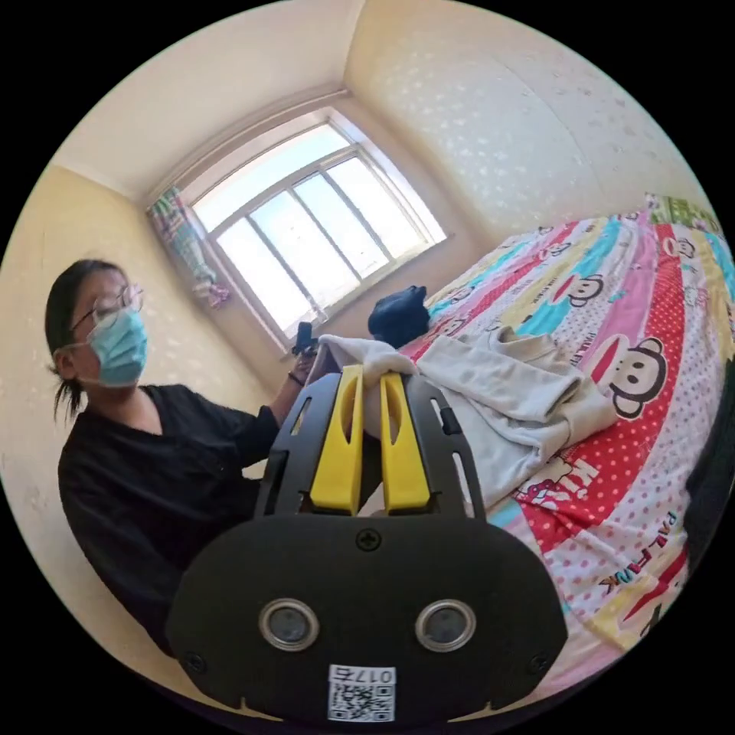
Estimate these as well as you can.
Query: The point at (521, 495) is how far from the camera? Answer in centimeters.
Result: About 21.5 cm from the camera.
Query: Is the distance from the camera to the point at (469, 335) smaller than the distance from the camera to the point at (452, 310)? (yes/no)
Result: Yes
Query: Which of the point at (390, 321) or the point at (271, 286) is the shorter distance from the camera?
Result: Going with the point at (390, 321).
Query: What's the 3D distance the point at (469, 335) to the point at (511, 473)? Answer in centimeters.
Result: approx 50.2 cm
Query: How far off is the point at (511, 473) from whoever took this picture? Answer in centimeters.
Result: Estimated at 25.2 cm.
